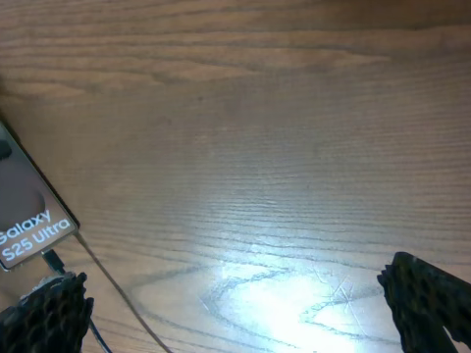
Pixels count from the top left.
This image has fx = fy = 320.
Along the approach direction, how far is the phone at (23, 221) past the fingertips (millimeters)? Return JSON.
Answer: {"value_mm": 219}
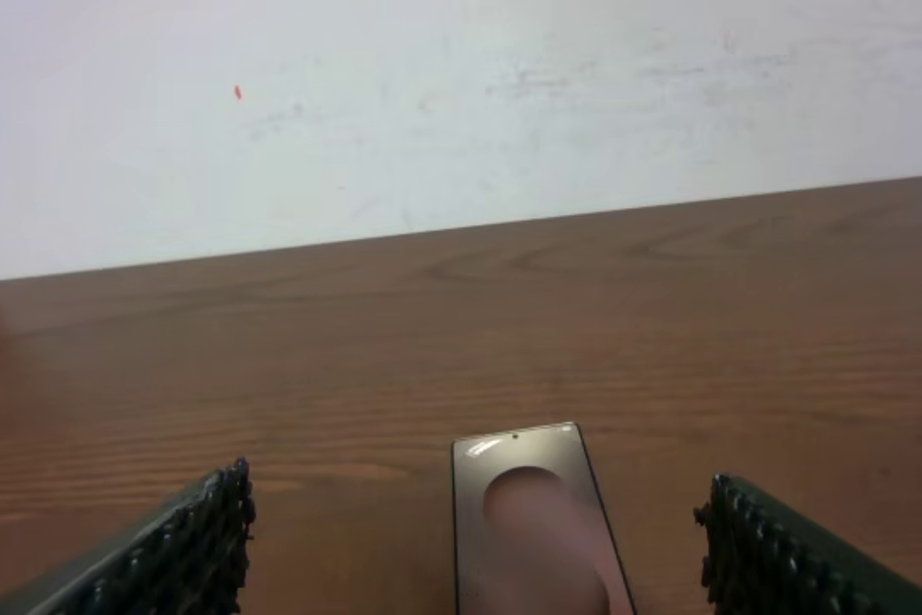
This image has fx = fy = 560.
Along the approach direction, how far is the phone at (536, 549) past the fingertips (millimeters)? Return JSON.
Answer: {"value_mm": 116}
